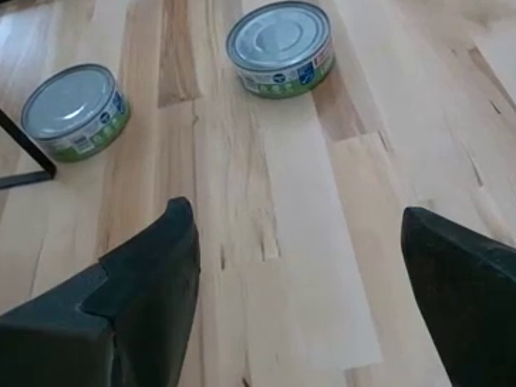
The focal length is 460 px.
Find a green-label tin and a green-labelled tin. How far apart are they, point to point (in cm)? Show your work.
Green-label tin: pixel (279, 40), depth ~ 36.8 cm
Green-labelled tin: pixel (77, 105), depth ~ 38.0 cm
Gap across the image ~ 17.4 cm
Depth gap = 38.0 - 36.8 = 1.2 cm
Straight-line distance = sqrt(gap across the image**2 + depth gap**2) = sqrt(17.4**2 + 1.2**2) = 17.4 cm
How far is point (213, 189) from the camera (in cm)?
33.1
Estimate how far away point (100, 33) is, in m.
0.504
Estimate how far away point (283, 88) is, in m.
0.361
